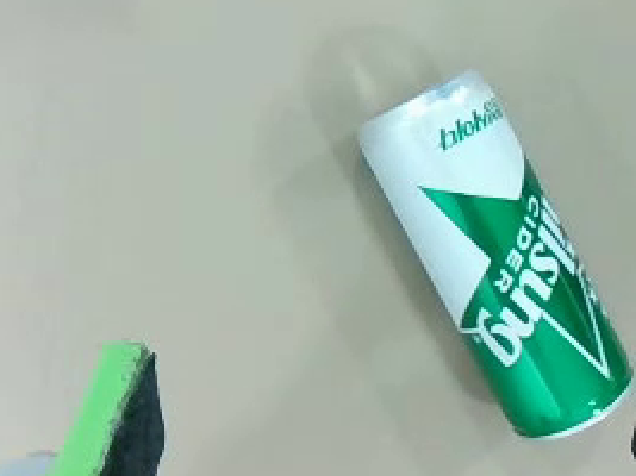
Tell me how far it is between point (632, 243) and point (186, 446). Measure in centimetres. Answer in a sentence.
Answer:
The straight-line distance between point (632, 243) and point (186, 446) is 20.3 cm.
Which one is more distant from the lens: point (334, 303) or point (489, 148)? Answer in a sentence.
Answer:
Between point (489, 148) and point (334, 303), the one that lies farther from the camera is point (334, 303).
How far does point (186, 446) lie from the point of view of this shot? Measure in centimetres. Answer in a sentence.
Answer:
Relative to the camera, point (186, 446) sits at a depth of 32.6 cm.
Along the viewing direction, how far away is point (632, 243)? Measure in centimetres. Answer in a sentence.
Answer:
The depth of point (632, 243) is 35.3 cm.
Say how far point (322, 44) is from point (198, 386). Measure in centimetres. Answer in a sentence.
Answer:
Measured point to point, point (322, 44) and point (198, 386) are 14.1 cm apart.
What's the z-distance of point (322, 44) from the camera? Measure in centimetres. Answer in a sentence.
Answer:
Seen from the camera, point (322, 44) lies at a depth of 32.9 cm.
